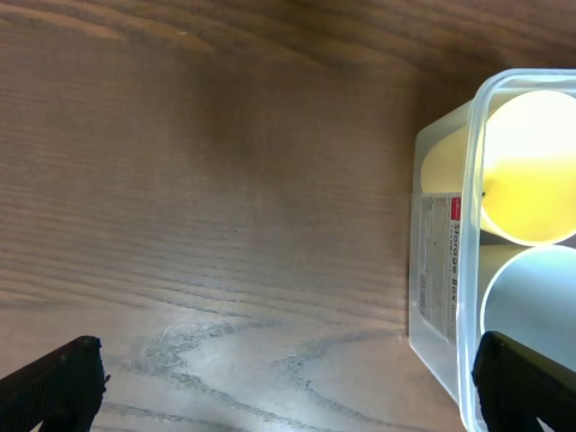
Prompt: what depth is the point at (549, 149) at
In inches, please. Just the number.
Response: 8.9

Prompt: How far back from the lens is the point at (79, 66) in inches? Just the number.
Response: 10.0

Prompt: At what distance from the camera does the point at (61, 154) appear in inches? Just the number.
Response: 10.1

